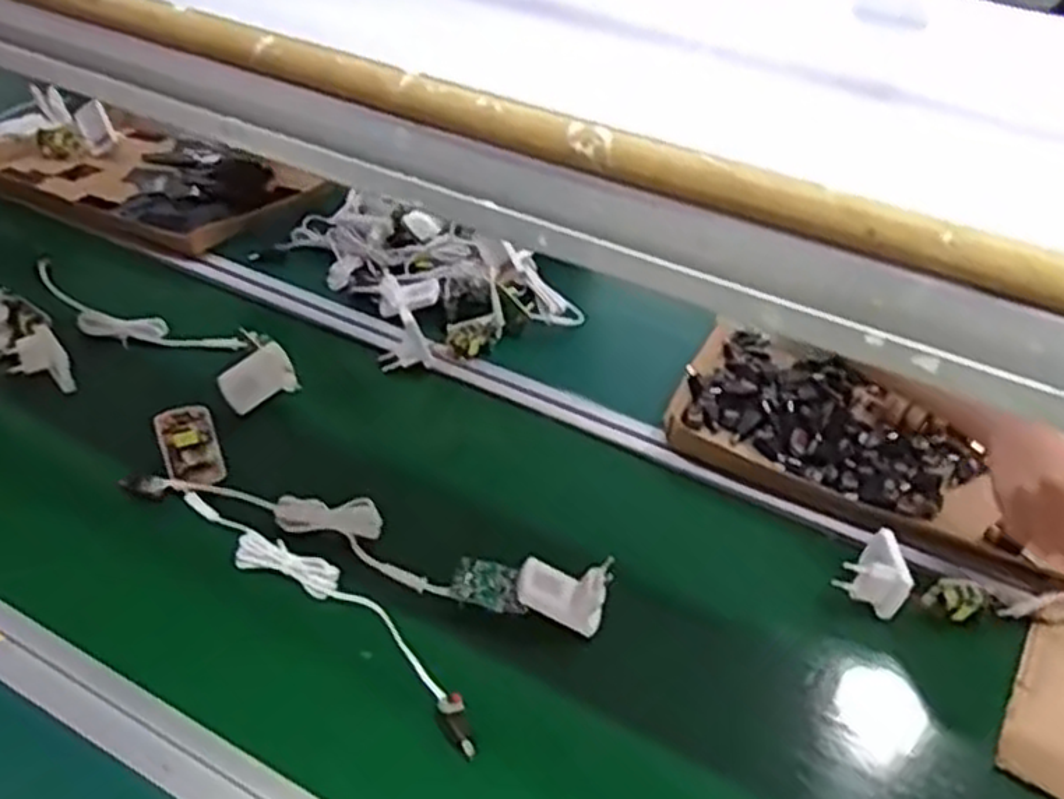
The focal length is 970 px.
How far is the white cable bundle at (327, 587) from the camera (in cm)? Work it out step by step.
Edge pixels: (183, 492), (470, 733)
Actual size ≈ 24.5 cm
Size in the image = √((470 − 183)² + (733 − 492)²) = 375 px
Distance from the camera = focal length × actual size / size in the image = 970 × 24.5 / 375 = 63.4 cm
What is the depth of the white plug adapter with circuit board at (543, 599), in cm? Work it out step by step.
Edge pixels: (458, 562), (605, 599)
Actual size ≈ 10.2 cm
Size in the image = √((605 − 458)² + (599 − 562)²) = 152 px
Distance from the camera = focal length × actual size / size in the image = 970 × 10.2 / 152 = 65.1 cm
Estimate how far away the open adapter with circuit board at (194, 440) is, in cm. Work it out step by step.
Edge pixels: (178, 407), (200, 483)
Actual size ≈ 6.0 cm
Size in the image = √((200 − 178)² + (483 − 407)²) = 79 px
Distance from the camera = focal length × actual size / size in the image = 970 × 6.0 / 79 = 73.7 cm
